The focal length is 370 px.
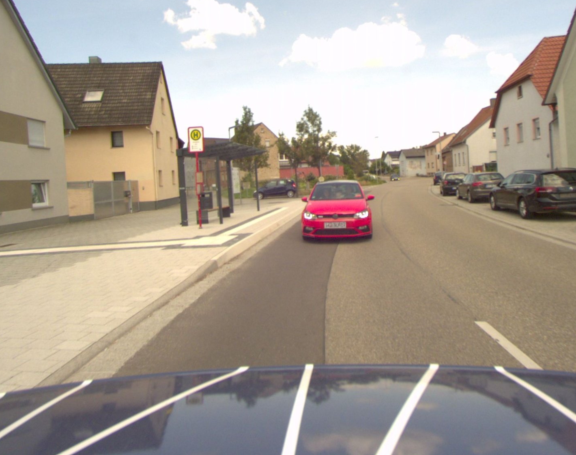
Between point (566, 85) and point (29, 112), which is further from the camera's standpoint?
point (29, 112)

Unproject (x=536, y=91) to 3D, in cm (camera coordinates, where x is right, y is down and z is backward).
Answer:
(1343, -730, -1833)

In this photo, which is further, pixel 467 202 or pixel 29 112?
pixel 467 202

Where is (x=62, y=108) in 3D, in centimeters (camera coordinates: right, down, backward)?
(-1020, -547, -1689)

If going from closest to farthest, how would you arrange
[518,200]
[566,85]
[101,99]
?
[518,200] < [566,85] < [101,99]

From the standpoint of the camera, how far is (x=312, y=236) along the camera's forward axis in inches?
376

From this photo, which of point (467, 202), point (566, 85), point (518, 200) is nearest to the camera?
point (518, 200)

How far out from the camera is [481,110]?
47.4 m

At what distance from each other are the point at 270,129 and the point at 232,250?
61.6 metres

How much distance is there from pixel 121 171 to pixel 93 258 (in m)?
16.8

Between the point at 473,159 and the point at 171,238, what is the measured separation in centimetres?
3990

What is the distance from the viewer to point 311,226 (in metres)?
8.41

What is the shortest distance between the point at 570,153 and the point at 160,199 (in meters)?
22.5

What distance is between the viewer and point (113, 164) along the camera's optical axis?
23489 millimetres

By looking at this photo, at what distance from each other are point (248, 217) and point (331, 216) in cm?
650

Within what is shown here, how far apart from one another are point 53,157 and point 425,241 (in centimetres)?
1606

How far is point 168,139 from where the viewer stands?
27.1 meters

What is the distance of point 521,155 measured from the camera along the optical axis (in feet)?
68.2

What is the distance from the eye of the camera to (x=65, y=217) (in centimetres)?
1755

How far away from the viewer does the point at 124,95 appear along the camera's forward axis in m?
24.0

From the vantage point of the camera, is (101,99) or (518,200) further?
(101,99)

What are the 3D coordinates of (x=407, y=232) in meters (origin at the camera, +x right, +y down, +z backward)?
(3.24, 0.10, -9.80)

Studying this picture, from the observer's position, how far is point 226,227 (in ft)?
39.7
